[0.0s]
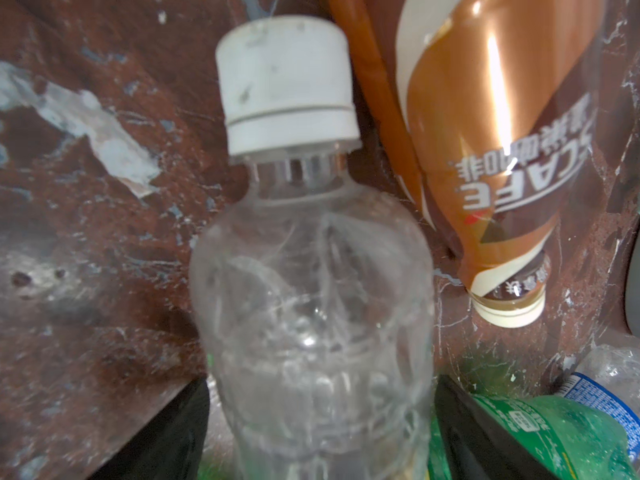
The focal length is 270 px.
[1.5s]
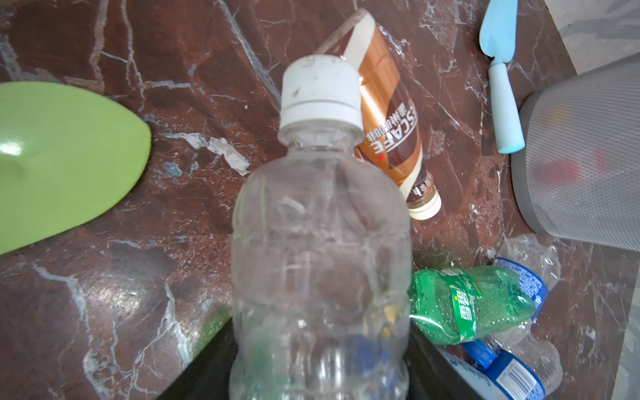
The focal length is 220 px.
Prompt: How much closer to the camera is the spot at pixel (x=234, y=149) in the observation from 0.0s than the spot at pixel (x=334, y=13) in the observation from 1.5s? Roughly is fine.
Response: 14 cm

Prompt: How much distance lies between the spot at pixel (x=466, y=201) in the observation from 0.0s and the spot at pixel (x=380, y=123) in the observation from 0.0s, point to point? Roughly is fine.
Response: 3 cm

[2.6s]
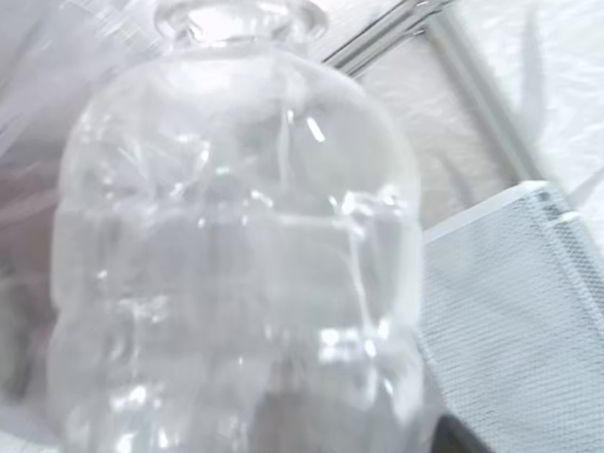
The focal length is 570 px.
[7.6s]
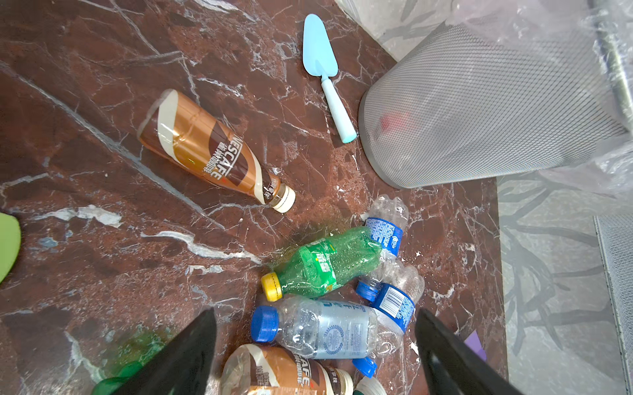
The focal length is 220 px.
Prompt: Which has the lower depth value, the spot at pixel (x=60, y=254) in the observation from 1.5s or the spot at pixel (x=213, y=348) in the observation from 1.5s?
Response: the spot at pixel (x=213, y=348) in the observation from 1.5s

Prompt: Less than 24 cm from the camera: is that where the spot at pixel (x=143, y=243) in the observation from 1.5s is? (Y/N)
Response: Y

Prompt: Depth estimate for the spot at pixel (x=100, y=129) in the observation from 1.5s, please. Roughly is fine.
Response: 13 cm

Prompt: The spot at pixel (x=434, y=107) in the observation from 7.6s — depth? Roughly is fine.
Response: 30 cm

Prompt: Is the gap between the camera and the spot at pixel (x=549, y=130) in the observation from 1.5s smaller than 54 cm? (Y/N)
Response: Y

